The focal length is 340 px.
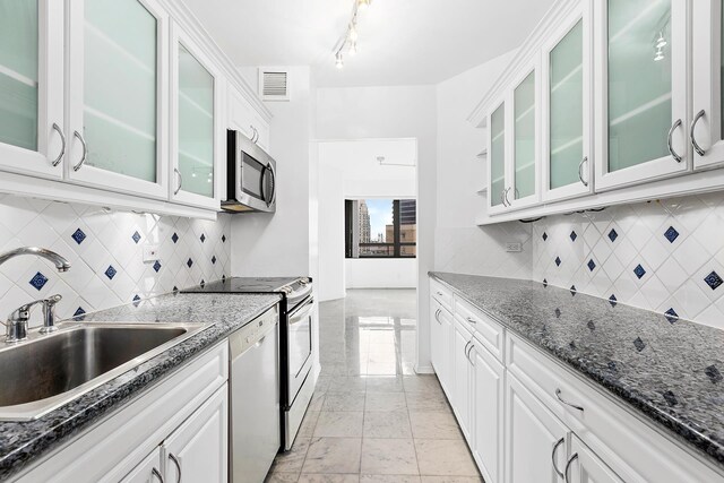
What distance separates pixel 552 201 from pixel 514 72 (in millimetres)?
919

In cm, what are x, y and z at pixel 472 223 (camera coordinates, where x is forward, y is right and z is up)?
(297, 96, 16)

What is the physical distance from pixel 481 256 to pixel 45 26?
2.80 m

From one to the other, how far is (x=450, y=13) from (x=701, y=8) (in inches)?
63.5

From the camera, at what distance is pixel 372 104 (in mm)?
3145

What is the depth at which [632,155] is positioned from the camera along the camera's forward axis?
111 cm

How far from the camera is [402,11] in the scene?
2164mm

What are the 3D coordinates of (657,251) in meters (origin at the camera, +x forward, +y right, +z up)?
(1.37, 1.19, -0.04)

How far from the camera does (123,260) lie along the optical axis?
1.54 metres

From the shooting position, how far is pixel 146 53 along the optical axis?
51.0 inches

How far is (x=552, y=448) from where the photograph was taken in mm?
953

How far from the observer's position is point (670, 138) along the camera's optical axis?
3.05 feet

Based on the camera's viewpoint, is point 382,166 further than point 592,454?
Yes

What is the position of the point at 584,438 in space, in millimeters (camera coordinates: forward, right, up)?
(817, 534, -473)

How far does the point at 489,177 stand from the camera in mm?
2555

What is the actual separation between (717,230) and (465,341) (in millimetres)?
1129

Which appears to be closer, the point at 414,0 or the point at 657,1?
the point at 657,1

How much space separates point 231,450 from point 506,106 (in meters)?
2.33

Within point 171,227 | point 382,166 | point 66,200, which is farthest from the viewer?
point 382,166

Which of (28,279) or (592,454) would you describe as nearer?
(592,454)

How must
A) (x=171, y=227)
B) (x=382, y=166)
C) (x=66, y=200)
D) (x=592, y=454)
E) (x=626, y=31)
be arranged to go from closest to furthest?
1. (x=592, y=454)
2. (x=66, y=200)
3. (x=626, y=31)
4. (x=171, y=227)
5. (x=382, y=166)

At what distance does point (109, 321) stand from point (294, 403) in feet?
3.70

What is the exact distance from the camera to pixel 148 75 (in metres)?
1.31
